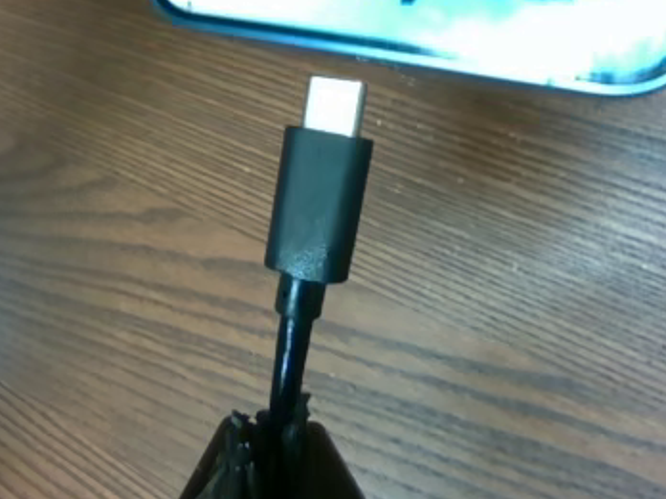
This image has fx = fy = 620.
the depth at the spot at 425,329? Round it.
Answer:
~0.25 m
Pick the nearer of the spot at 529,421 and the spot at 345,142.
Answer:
The spot at 345,142
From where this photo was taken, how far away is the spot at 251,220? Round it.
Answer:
~0.27 m
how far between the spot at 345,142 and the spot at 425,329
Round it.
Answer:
~0.17 m
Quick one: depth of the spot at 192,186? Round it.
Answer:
~0.29 m
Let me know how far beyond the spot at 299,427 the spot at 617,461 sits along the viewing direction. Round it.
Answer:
~0.14 m
